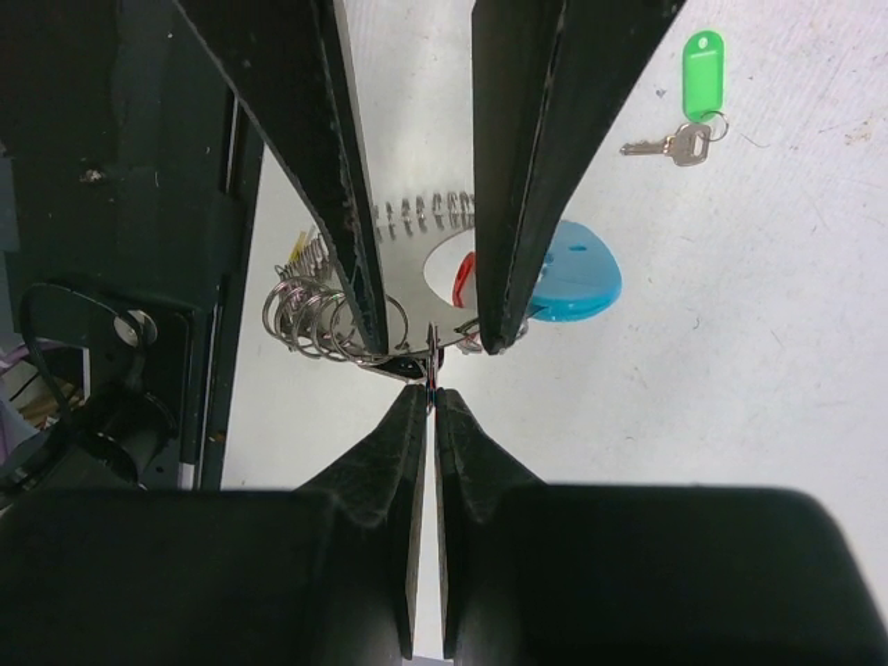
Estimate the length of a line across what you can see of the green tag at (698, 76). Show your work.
Physical span ~ 2.3 cm
Edge pixels: (683, 76), (723, 76)
Span in pixels = 723 - 683 = 40 px
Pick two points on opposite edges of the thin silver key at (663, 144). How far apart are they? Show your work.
Physical span ~ 5.1 cm
Edge pixels: (625, 144), (708, 144)
Span in pixels = 708 - 625 = 83 px
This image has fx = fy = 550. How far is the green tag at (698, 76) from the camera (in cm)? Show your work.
Depth = focal length * physical span / span in pixels = 550 * 2.3 / 40 = 31.6 cm
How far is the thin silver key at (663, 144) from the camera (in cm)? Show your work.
Depth = focal length * physical span / span in pixels = 550 * 5.1 / 83 = 33.8 cm
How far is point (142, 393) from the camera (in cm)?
40.5
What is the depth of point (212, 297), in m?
0.39
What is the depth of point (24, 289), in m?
0.38
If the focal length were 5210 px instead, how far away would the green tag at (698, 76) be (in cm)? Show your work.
Depth = focal length * physical span / span in pixels = 5210 * 2.3 / 40 = 299.6 cm
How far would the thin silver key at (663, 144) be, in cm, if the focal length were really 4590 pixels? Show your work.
Depth = focal length * physical span / span in pixels = 4590 * 5.1 / 83 = 282.0 cm
